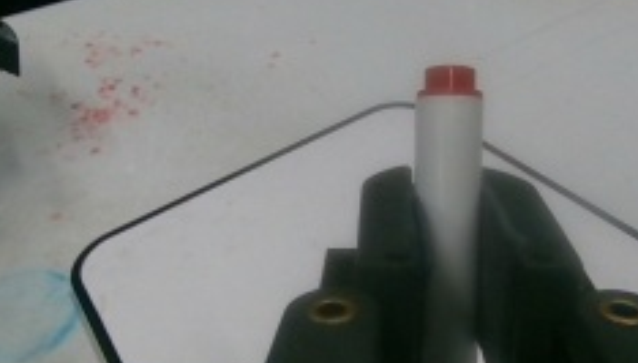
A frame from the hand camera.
Check whether point [344, 96] lies at a greater depth than the red end cap at [451, 83].
yes
What's the range from the camera to the white marker at [448, 271]? (Unit: millimeters) No need to be exact.
90 mm
Please compute the straight-line distance between the white marker at [448, 271] and the red end cap at [451, 83]. (Unit: millimeters) No need to be exact.
29 mm
Please tell me the depth of point [437, 151] as seen from the camera. (Unit: millimeters) No need to be exact.
90 mm
Tell me if point [524, 45] is beyond 700 mm from the camera.
no
Point [410, 315] — depth? (Unit: millimeters) No need to be exact.
75 mm
Camera distance of point [552, 159]? (Unit: millimeters) No need to be exact.
236 mm
